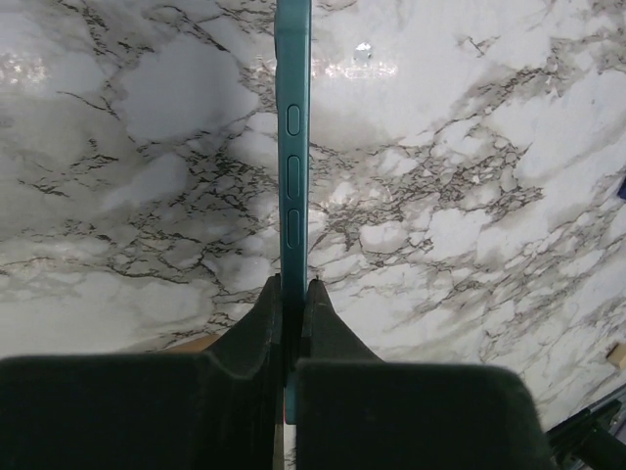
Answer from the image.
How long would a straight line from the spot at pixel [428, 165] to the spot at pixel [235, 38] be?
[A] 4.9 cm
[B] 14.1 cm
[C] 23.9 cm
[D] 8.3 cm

[B] 14.1 cm

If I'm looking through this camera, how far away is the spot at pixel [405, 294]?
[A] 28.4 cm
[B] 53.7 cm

[A] 28.4 cm

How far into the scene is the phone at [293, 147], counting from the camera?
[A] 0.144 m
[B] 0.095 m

[B] 0.095 m

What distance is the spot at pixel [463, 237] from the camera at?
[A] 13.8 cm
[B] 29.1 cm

[B] 29.1 cm

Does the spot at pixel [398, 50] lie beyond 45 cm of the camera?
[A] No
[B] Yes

[A] No

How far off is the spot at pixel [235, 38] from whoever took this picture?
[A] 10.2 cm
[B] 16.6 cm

[B] 16.6 cm

